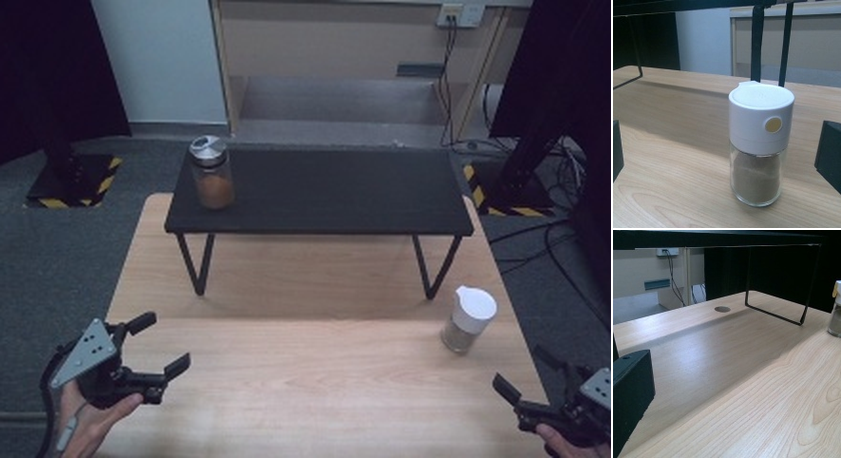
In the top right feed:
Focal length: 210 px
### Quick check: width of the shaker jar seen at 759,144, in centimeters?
It's about 6.5 centimeters across.

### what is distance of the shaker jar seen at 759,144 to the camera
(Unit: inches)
The shaker jar seen at 759,144 sits about 9.0 inches away.

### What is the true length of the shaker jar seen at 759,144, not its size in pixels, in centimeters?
I'd put the shaker jar seen at 759,144 at 16.7 centimeters.

